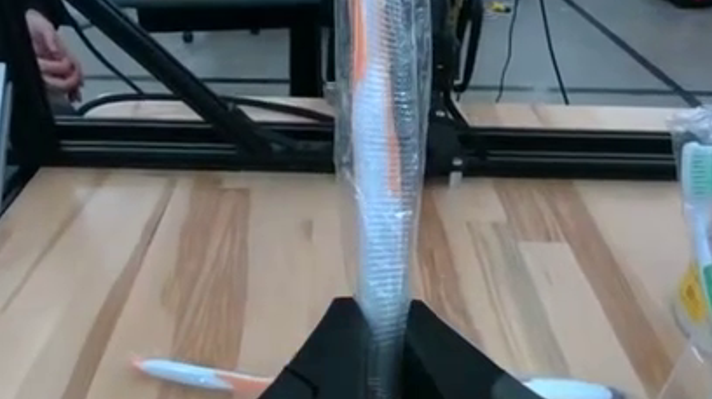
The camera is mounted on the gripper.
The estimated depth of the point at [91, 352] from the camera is 14.3 inches.
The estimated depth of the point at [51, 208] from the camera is 19.5 inches.
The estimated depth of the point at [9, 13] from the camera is 18.6 inches.
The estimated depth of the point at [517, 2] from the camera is 161.5 inches.
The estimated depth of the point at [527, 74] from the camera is 127.3 inches.
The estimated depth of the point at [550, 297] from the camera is 17.2 inches.
